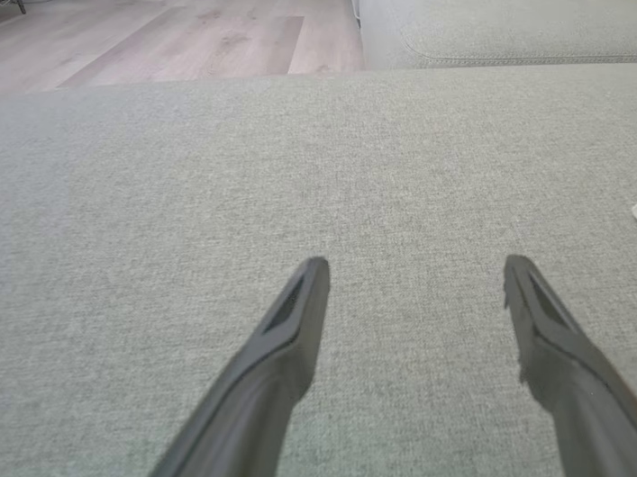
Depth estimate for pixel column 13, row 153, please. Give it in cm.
31.9
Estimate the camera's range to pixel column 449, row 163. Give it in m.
0.238
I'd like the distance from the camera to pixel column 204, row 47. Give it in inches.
72.7
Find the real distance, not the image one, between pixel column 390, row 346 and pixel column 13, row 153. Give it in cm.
28.6
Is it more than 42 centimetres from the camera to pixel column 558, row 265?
Nope.
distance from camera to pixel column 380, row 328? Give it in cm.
16.5
